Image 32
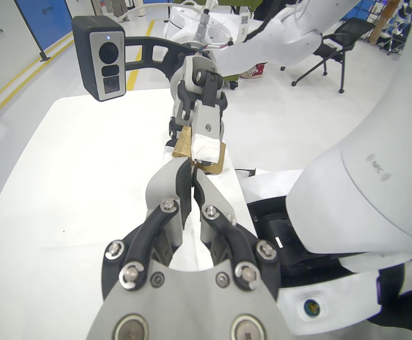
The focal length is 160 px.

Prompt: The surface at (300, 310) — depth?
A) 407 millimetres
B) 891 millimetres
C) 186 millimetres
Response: A) 407 millimetres

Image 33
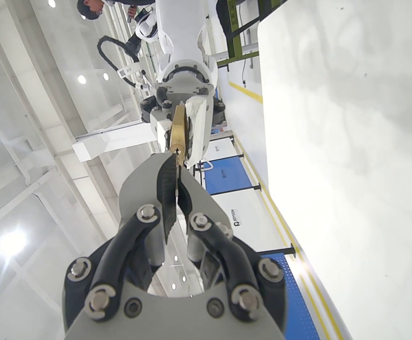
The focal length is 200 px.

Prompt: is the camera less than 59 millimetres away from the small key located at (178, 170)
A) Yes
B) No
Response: B) No

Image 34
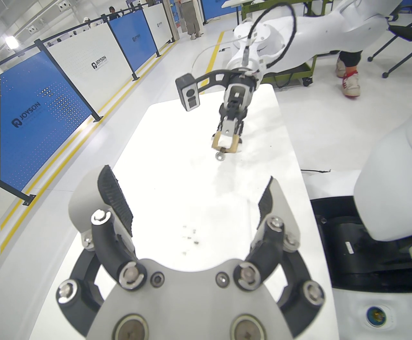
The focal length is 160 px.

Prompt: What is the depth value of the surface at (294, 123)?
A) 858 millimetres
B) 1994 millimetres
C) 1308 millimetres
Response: C) 1308 millimetres

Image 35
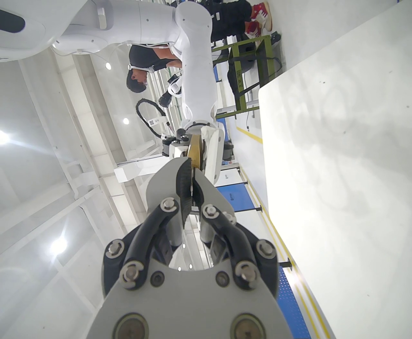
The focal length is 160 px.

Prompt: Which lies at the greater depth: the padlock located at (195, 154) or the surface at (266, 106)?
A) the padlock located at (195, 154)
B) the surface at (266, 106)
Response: B) the surface at (266, 106)

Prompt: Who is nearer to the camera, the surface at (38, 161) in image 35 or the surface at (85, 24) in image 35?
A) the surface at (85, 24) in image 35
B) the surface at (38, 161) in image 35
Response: A) the surface at (85, 24) in image 35

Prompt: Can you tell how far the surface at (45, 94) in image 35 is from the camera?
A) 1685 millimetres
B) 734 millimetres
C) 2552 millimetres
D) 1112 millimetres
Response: C) 2552 millimetres

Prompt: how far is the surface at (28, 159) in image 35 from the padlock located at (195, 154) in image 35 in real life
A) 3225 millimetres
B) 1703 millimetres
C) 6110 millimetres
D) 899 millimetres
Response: A) 3225 millimetres

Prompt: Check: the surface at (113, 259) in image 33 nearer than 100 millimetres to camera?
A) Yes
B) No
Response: A) Yes

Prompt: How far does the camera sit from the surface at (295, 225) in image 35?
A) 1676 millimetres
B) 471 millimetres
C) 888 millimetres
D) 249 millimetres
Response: B) 471 millimetres

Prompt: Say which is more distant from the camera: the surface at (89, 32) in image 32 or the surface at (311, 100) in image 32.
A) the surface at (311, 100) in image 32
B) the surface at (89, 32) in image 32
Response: A) the surface at (311, 100) in image 32

